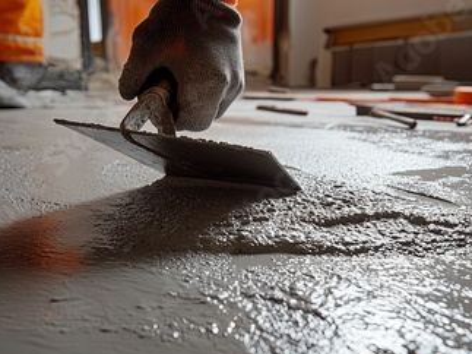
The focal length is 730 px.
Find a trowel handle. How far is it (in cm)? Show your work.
Position in the image: (154, 104)
Edges: (139, 129), (170, 75)
Size in the image = √((170 - 139)² + (129 - 75)²) = 62 px
Physical size ≈ 6.0 cm
Distance from the camera = focal length · physical size / size in the image = 730 · 6.0 / 62 = 70.6 cm
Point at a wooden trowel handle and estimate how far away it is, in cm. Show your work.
Position in the image: (165, 85)
Edges: (152, 72), (179, 111)
Size in the image = √((179 - 152)² + (111 - 72)²) = 47 px
Physical size ≈ 4.8 cm
Distance from the camera = focal length · physical size / size in the image = 730 · 4.8 / 47 = 74.6 cm
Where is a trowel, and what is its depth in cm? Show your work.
Position in the image: (184, 147)
Edges: (56, 120), (298, 187)
Size in the image = √((298 - 56)² + (187 - 120)²) = 251 px
Physical size ≈ 23.0 cm
Distance from the camera = focal length · physical size / size in the image = 730 · 23.0 / 251 = 66.9 cm
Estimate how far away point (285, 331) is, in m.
0.435
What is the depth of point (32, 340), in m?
0.426
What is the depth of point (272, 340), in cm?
42.7
